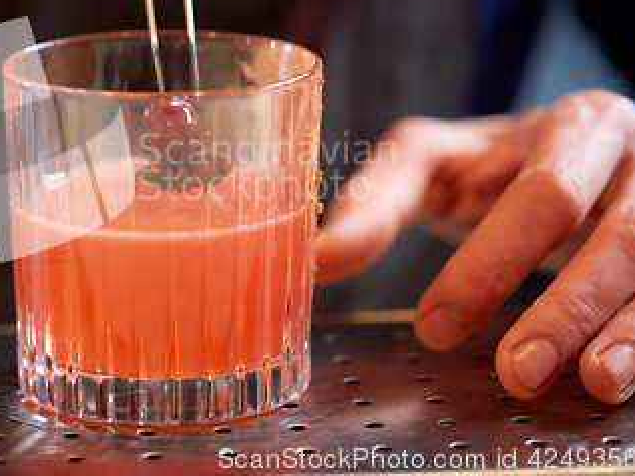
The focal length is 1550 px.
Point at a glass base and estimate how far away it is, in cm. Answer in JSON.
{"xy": [165, 392], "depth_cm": 39.7}
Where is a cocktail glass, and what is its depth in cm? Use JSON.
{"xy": [161, 225], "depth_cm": 39.3}
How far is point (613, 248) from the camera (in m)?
0.419
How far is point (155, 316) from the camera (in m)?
0.396
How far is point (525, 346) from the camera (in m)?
0.400
